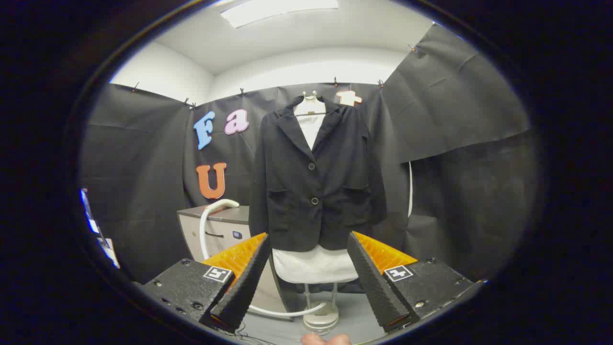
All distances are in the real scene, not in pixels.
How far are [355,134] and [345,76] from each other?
0.95 metres

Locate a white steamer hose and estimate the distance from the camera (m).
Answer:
(203,233), 0.450 m

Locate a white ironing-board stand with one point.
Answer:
(321, 317)

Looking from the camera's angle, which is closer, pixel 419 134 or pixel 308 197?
pixel 308 197

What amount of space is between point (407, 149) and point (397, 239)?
0.70m

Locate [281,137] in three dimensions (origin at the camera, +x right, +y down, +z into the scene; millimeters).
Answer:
(-106, -151, 536)

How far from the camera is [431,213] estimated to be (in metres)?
0.70

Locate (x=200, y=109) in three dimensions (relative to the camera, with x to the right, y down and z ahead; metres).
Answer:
(-0.983, -0.660, 0.990)

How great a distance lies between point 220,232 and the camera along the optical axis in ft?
1.67

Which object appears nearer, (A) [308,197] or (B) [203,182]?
(A) [308,197]

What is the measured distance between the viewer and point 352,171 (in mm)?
502

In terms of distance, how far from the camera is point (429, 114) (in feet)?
1.71

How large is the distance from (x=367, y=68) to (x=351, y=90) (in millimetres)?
443

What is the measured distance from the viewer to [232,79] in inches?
46.90

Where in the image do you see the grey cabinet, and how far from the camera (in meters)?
[225,230], 0.510 meters

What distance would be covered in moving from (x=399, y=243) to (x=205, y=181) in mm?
1522

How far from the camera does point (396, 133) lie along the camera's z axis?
2.932ft

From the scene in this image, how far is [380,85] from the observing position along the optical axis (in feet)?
3.16

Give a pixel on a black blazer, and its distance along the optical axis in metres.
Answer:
(318, 182), 0.494 metres

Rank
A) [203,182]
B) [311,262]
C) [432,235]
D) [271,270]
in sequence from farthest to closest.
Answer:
[203,182] → [432,235] → [271,270] → [311,262]

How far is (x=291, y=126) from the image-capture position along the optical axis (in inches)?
21.12
